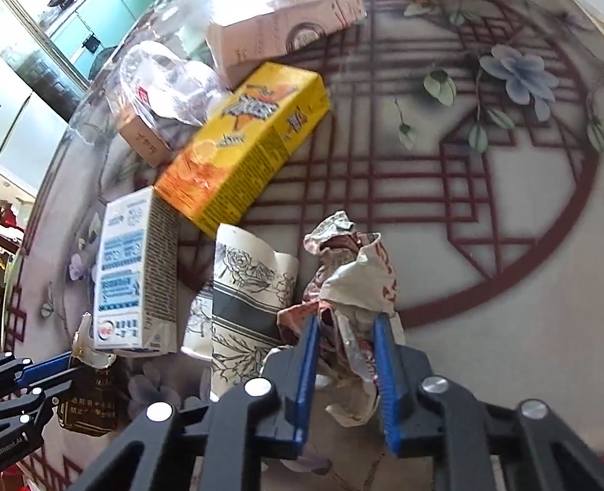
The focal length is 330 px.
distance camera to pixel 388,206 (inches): 7.8
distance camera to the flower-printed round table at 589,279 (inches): 5.5
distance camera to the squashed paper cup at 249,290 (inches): 5.9
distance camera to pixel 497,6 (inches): 9.5
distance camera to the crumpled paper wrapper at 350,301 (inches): 4.7
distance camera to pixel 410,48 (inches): 9.6
